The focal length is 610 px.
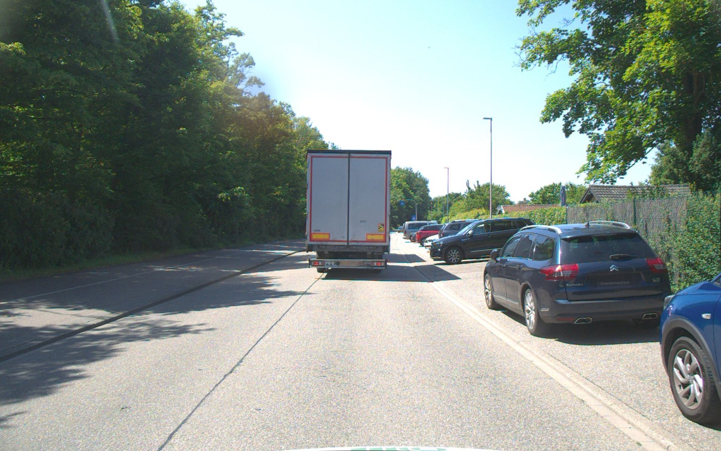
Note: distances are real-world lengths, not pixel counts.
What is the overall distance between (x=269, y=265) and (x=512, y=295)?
18.2 m

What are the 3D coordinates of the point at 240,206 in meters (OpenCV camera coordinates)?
(-8.14, -0.91, 39.25)

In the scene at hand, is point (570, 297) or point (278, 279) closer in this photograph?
point (570, 297)

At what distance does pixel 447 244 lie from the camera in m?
24.3

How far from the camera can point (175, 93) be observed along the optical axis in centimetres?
2421

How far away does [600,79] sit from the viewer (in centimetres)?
2141

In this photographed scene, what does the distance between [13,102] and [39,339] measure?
30.5 feet

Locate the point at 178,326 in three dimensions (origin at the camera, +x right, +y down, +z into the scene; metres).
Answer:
(-3.07, 1.62, 9.89)

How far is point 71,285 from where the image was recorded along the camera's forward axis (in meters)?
15.4

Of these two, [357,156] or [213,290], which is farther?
[357,156]

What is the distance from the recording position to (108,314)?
11.3 meters

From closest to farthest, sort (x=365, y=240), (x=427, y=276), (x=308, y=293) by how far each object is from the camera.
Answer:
(x=308, y=293), (x=365, y=240), (x=427, y=276)

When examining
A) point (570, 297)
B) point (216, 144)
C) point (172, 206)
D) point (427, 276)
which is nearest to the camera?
point (570, 297)

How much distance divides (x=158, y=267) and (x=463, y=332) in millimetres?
15969

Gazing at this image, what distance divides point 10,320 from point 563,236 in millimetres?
8943

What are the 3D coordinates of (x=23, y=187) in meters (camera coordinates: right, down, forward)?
(-12.45, -1.19, 22.03)

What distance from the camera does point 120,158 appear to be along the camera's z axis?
23839 mm

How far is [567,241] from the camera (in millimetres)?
8249

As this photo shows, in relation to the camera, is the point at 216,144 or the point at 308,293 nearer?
the point at 308,293

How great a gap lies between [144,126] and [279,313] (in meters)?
19.4

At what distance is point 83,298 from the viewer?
13.2 meters

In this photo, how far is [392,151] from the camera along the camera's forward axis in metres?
18.1

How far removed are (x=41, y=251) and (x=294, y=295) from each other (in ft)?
29.6
